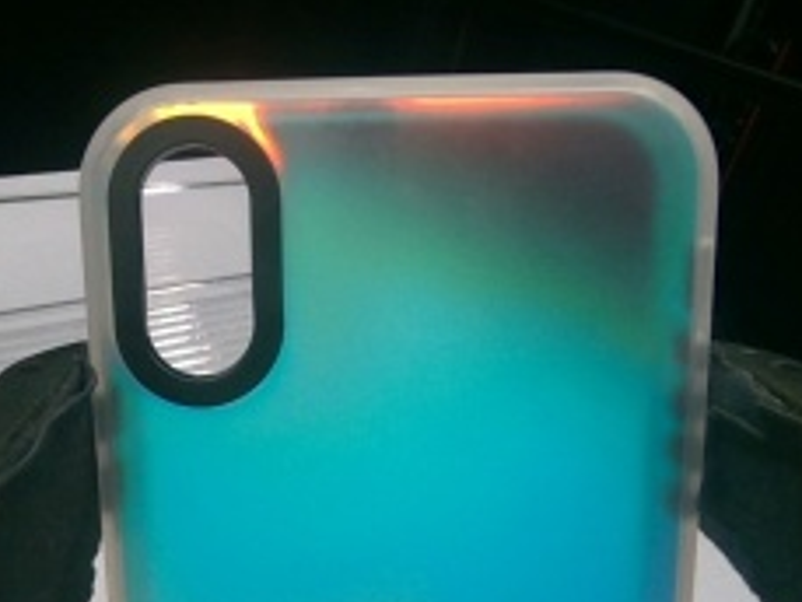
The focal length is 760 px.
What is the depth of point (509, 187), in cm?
7.6
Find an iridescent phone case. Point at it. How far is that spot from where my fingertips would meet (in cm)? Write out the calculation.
Where the fingertips would meet: pixel (387, 380), depth ~ 11.2 cm
Iridescent phone case: pixel (397, 516), depth ~ 8.1 cm
Ahead = object depth - fingertip depth = 8.1 - 11.2 = -3.1 cm
Right of the fingertips ~ -0.1 cm
Down from the fingertips ~ 1.3 cm
Total distance = sqrt(ahead**2 + right**2 + down**2) = sqrt((-3.1)**2 + (-0.1)**2 + 1.3**2) = 3.4 cm
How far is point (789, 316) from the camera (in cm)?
160.8
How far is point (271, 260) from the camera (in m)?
0.08
